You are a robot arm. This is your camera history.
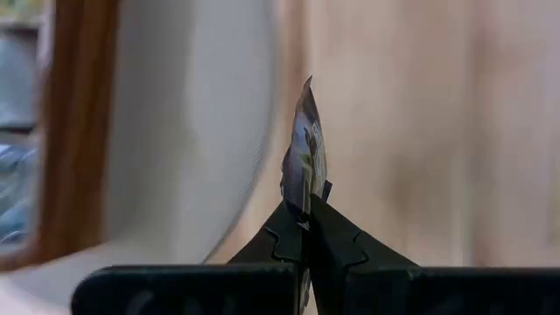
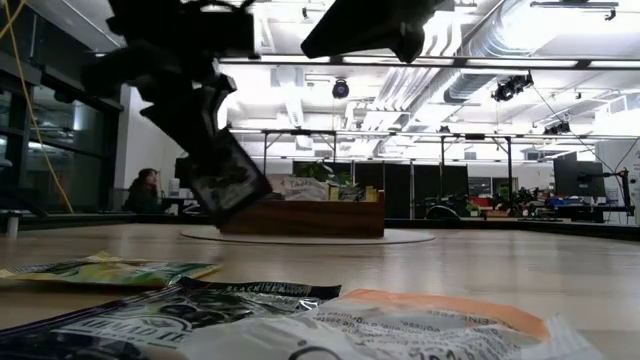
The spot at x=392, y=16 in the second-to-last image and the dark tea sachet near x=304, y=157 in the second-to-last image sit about 11.9 centimeters from each other.
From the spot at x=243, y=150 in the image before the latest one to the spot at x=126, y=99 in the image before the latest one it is 10.8 centimeters.
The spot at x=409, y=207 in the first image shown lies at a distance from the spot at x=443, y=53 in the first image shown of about 8.8 centimeters.
